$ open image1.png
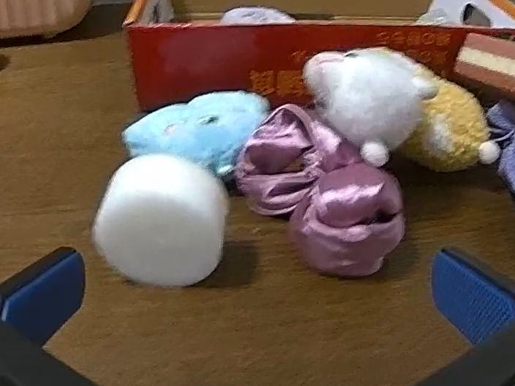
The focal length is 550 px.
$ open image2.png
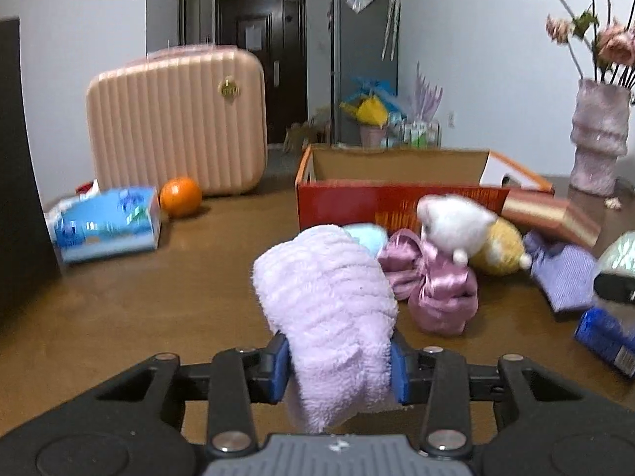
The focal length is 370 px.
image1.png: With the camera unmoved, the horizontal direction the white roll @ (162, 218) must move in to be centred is right.
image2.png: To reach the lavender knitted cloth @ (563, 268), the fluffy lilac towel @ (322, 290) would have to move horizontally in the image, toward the right.
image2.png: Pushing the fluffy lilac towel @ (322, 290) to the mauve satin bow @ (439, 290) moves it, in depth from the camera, farther
